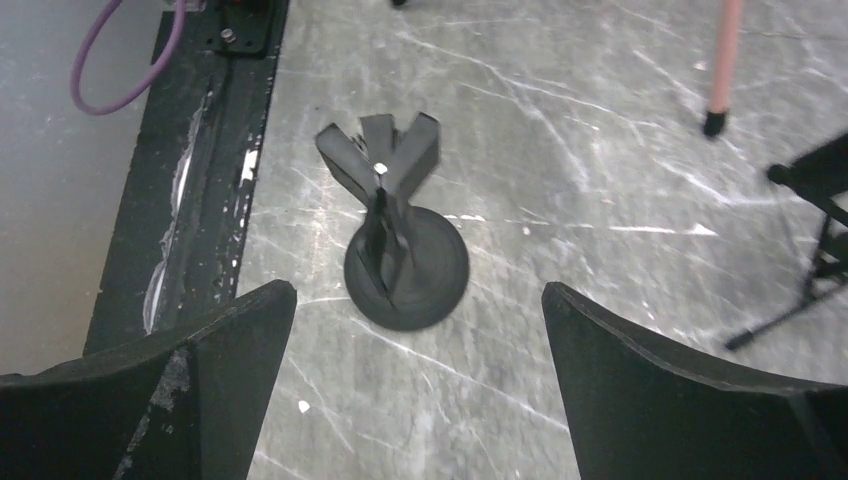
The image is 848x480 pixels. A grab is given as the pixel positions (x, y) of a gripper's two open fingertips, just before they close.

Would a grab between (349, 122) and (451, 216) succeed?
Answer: Yes

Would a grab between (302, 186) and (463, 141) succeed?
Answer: Yes

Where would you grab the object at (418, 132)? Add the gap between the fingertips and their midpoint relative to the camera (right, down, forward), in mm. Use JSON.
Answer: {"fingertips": [[310, 153], [450, 205]], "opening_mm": 71, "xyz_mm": [-24, -27, 201]}

